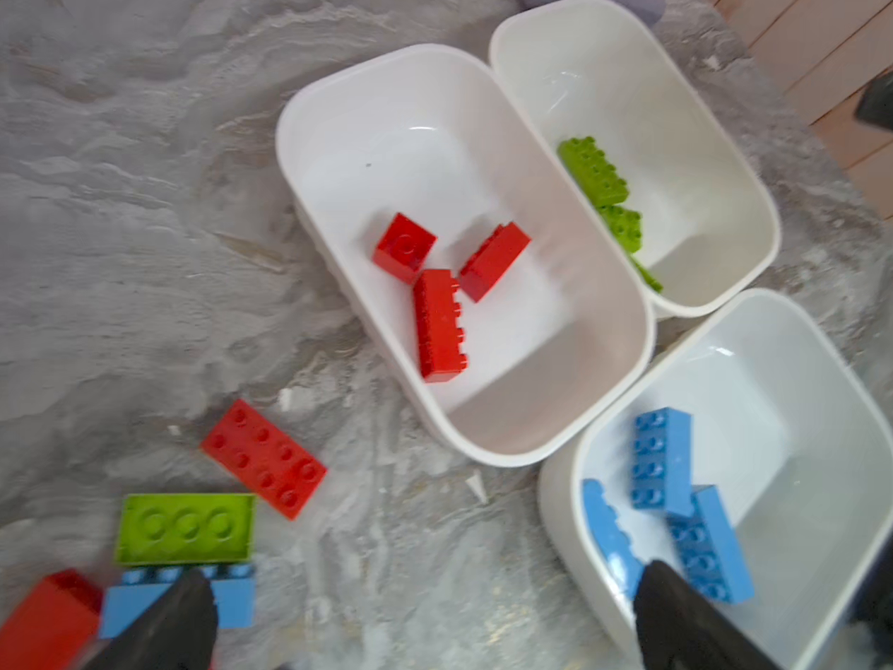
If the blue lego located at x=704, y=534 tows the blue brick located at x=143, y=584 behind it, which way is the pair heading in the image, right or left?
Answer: right
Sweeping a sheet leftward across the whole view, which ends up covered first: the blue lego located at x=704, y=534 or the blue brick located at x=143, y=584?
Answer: the blue lego
